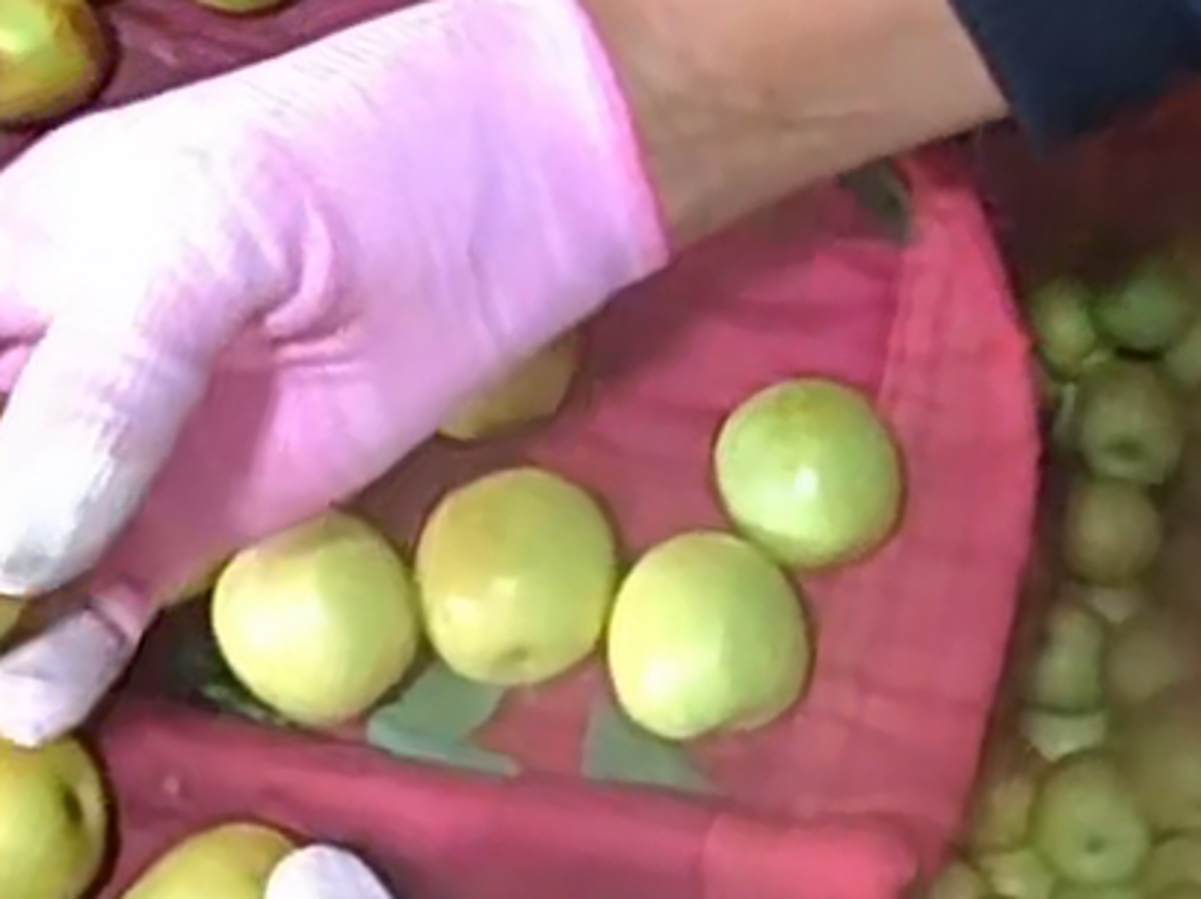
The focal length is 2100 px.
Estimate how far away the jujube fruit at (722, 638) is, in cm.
42.6
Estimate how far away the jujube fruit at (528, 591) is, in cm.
43.0
